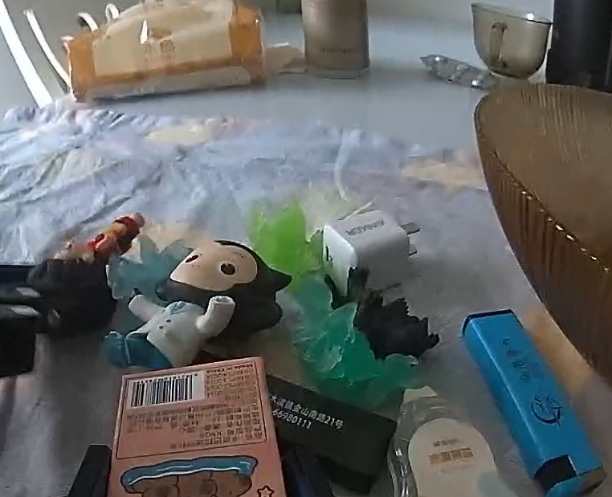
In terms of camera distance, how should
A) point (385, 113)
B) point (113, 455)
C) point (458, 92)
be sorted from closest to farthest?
point (113, 455), point (385, 113), point (458, 92)

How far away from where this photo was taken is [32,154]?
357 mm

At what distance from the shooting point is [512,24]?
0.516m

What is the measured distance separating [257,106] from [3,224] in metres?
0.240

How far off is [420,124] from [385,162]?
0.318 feet

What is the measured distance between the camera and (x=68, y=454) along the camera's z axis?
14.3 cm

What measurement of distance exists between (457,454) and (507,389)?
0.039 m

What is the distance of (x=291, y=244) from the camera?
218 millimetres

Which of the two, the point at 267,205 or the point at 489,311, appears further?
the point at 267,205

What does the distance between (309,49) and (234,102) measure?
0.133 metres

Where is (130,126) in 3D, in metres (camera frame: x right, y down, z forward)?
(-0.141, -0.106, 0.390)

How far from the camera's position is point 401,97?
18.12 inches

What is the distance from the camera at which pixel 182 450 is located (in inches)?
4.16

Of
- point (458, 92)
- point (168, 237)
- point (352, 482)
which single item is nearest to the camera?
point (352, 482)

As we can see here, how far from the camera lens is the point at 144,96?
18.33 inches

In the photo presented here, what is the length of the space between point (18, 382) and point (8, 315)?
70mm

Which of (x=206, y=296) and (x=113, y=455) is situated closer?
(x=113, y=455)

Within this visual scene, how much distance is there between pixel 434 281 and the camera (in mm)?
227

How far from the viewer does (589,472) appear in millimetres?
132

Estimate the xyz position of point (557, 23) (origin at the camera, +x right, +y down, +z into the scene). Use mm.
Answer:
(320, -281, 509)

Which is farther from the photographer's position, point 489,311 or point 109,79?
point 109,79

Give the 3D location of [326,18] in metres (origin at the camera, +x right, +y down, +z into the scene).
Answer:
(0.032, -0.240, 0.481)

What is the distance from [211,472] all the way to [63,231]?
204 millimetres
